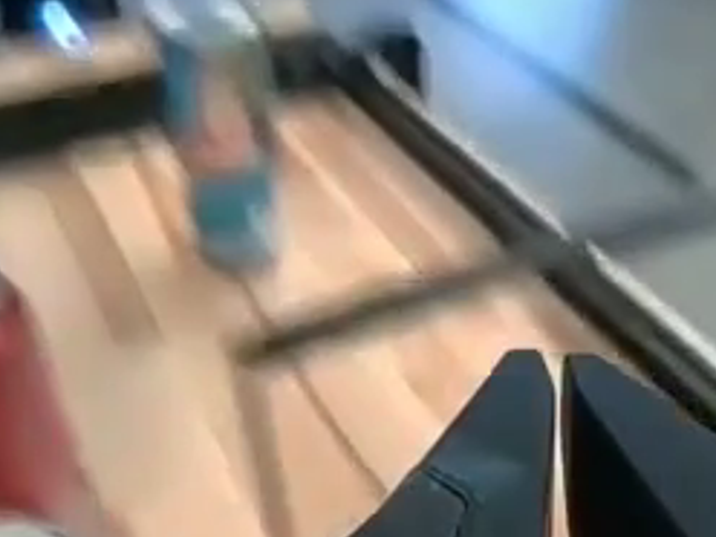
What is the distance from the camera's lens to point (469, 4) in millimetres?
2965

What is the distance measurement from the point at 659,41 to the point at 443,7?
702 mm

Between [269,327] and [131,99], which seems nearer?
[269,327]

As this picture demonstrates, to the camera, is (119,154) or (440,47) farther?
(440,47)

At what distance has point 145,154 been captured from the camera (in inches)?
24.92

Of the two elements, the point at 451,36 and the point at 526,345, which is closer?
the point at 526,345

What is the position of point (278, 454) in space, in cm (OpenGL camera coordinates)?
(-3.2, -8.0, -41.3)

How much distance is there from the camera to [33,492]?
0.345 m

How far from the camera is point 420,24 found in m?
2.852

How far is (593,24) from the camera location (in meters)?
2.789

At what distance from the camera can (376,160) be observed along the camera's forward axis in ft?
1.986

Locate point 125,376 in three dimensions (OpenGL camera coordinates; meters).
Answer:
(-0.107, -0.050, -0.461)

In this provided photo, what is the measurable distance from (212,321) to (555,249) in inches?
7.15

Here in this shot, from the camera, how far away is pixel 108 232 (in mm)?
560

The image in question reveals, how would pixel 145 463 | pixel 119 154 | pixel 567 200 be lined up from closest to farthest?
pixel 145 463, pixel 119 154, pixel 567 200

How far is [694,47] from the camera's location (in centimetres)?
261.6

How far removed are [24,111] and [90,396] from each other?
29.1 cm

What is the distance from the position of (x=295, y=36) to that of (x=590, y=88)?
1.892 metres

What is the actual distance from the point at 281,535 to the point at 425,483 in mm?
320

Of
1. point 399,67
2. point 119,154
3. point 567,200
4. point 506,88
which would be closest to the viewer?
point 119,154

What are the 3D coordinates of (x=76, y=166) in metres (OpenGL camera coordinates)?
(-0.176, 0.066, -0.625)

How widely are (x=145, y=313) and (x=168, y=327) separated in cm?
1.8

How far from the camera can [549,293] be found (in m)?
0.484
